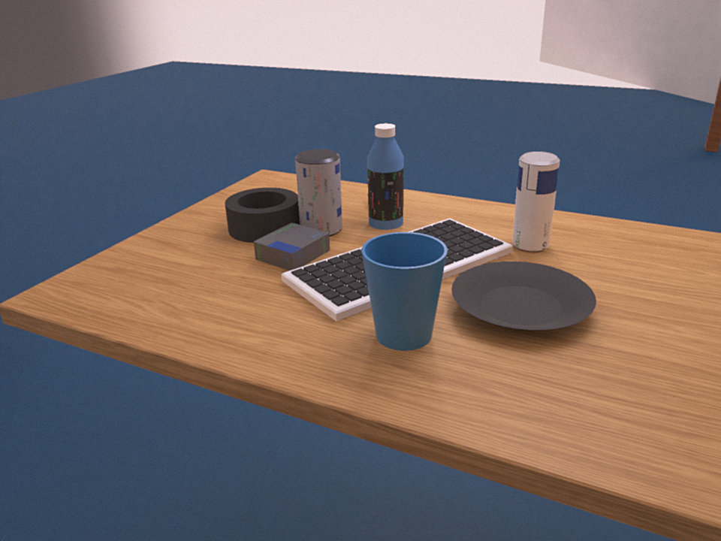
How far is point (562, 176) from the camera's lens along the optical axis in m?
3.007

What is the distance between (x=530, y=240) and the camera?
0.888 metres

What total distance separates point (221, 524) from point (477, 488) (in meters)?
0.517

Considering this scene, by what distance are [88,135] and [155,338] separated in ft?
11.970

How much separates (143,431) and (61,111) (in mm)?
3828

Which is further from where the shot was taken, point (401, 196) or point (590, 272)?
point (401, 196)

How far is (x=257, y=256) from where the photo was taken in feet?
2.947

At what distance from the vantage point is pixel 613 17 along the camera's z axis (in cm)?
496.0

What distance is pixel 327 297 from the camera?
2.519ft

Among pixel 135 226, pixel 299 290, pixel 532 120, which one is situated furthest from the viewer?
pixel 532 120

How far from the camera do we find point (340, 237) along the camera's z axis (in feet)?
3.166

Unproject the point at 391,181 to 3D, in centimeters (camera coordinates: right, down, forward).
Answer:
(4.7, -13.4, 95.3)

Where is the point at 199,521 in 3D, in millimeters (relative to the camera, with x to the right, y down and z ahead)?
(-317, 493, 1244)

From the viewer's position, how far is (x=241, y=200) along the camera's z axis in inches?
39.38

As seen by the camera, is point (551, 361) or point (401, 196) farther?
point (401, 196)

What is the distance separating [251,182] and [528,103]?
3622mm

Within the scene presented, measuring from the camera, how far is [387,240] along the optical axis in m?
0.707
